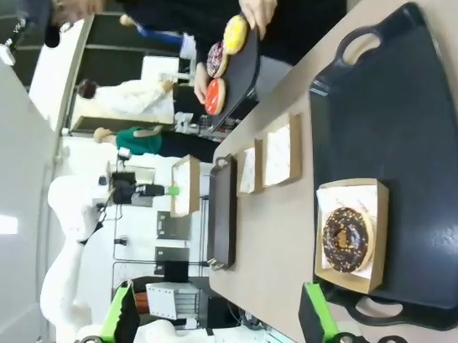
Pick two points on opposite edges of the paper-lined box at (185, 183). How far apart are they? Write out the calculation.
Actual size ≈ 14.9 cm
Edges: (184, 215), (186, 156)
Size in the image = √((186 - 184)² + (215 - 156)²) = 59 px
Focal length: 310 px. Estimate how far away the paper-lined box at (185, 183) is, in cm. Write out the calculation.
Depth = focal length × actual size / size in the image = 310 × 14.9 / 59 = 78.3 cm
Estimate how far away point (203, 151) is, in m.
3.057
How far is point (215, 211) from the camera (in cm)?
120.3
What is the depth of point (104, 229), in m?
4.192
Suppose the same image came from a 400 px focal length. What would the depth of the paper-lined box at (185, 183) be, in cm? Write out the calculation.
Depth = focal length × actual size / size in the image = 400 × 14.9 / 59 = 101.0 cm
